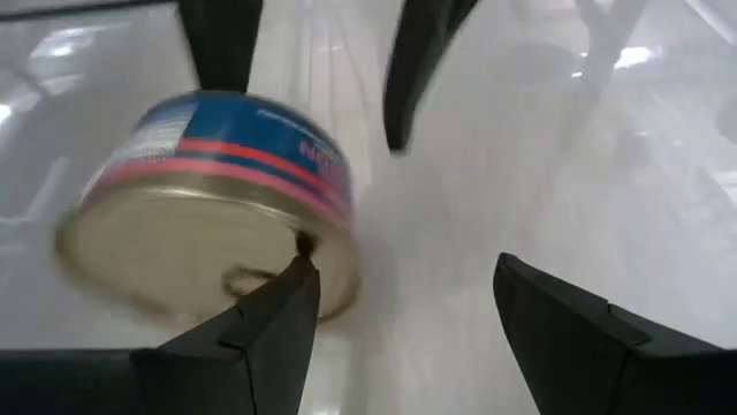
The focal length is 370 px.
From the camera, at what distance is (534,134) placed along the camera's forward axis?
0.19m

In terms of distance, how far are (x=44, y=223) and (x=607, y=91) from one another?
12.23 inches

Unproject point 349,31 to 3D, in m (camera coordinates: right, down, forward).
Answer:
(-0.016, -0.125, 0.258)

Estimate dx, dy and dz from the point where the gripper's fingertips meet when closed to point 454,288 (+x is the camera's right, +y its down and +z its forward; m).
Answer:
(0.024, 0.013, 0.044)

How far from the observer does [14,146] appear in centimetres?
22.8

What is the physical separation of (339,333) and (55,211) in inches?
6.71

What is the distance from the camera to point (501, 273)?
0.10 m

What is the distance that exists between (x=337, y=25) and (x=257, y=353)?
0.25 m

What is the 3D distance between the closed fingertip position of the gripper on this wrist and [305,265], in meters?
0.03

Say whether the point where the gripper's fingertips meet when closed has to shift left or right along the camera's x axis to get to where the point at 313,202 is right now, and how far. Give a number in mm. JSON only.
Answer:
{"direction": "left", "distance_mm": 26}

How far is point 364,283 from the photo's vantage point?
159 millimetres

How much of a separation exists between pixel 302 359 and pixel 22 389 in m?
0.06

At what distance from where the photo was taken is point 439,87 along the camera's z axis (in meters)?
0.22

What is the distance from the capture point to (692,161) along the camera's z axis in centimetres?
17.5

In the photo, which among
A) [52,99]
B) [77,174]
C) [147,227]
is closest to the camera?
[147,227]

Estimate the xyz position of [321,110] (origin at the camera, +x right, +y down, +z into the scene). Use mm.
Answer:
(-29, -59, 218)

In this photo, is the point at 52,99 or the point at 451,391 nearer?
the point at 451,391

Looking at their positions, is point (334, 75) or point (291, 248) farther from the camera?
point (334, 75)

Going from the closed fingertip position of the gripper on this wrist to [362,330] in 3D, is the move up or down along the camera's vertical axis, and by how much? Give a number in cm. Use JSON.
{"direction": "down", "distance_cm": 2.8}

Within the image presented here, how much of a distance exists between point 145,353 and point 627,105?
0.777 feet

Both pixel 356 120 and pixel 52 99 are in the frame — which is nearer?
pixel 356 120

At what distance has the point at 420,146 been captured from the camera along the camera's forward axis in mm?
196

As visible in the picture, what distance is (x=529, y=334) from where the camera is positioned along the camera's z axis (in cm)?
8.6

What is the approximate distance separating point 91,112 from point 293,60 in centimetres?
13.4

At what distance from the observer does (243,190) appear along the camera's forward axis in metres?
0.09

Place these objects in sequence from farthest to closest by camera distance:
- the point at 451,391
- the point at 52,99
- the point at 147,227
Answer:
1. the point at 52,99
2. the point at 451,391
3. the point at 147,227

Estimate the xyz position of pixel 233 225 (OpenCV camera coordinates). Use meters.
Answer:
(-0.037, 0.004, 0.099)
